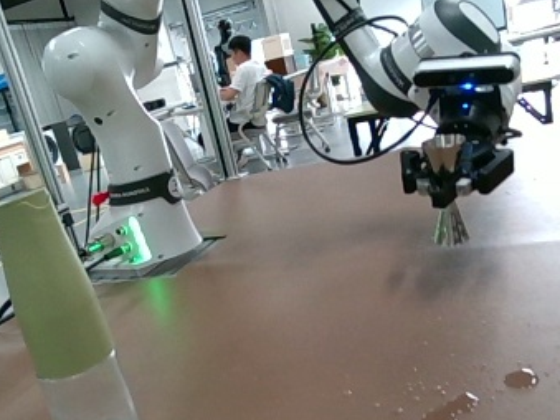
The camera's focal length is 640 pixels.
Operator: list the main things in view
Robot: two robot arms, brown table, green and clear object, liquid spots, seated person, chairs
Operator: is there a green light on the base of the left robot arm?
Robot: yes, it's lit green
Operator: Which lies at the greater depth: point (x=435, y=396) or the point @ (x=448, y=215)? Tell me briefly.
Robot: The point @ (x=448, y=215), I'd say.
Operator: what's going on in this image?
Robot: Two white robot arms are at a brown table with some liquid spilled on it, and a person sits working in the background.
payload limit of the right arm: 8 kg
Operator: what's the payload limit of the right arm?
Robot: The right arm's payload limit is 8 kg.
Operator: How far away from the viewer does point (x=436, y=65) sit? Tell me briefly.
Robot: About 77.5 cm.
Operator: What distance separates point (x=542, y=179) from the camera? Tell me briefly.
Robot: The depth is 109.5 cm.
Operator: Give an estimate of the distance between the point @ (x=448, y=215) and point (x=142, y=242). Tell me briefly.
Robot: They're about 49.9 cm apart.
